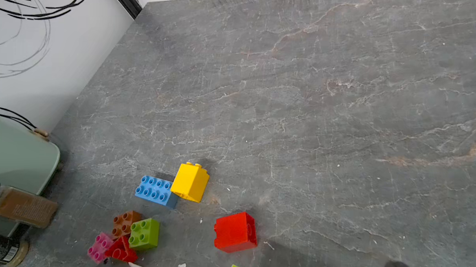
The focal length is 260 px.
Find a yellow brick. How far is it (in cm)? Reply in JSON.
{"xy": [191, 180], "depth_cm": 35.6}
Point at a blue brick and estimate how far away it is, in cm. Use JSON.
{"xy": [154, 188], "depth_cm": 38.7}
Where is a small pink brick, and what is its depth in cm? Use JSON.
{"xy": [105, 242], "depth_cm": 36.6}
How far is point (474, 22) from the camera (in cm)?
36.4
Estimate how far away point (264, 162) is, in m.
0.37
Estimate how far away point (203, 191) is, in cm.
37.5
